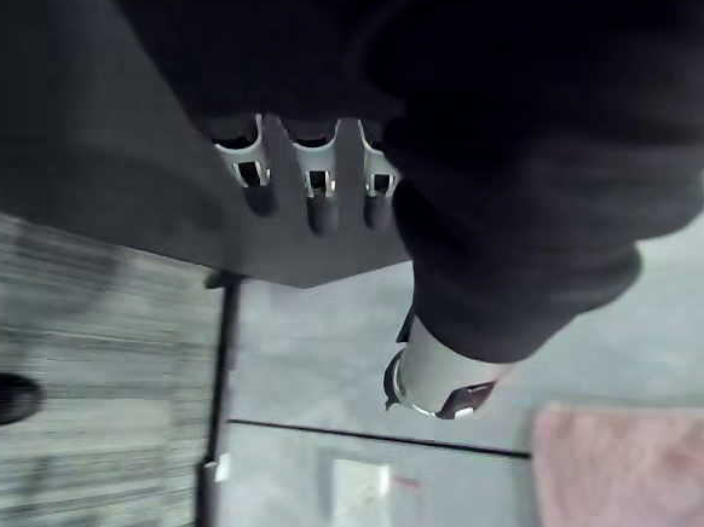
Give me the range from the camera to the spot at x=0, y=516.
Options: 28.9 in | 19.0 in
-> 19.0 in
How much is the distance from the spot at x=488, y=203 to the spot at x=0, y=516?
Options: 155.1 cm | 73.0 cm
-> 73.0 cm
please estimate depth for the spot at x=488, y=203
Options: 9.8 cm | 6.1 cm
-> 6.1 cm
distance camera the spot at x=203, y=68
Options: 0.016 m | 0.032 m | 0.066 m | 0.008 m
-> 0.066 m
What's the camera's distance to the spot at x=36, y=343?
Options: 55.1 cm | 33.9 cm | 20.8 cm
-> 55.1 cm
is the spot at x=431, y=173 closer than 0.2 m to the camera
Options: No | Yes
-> Yes
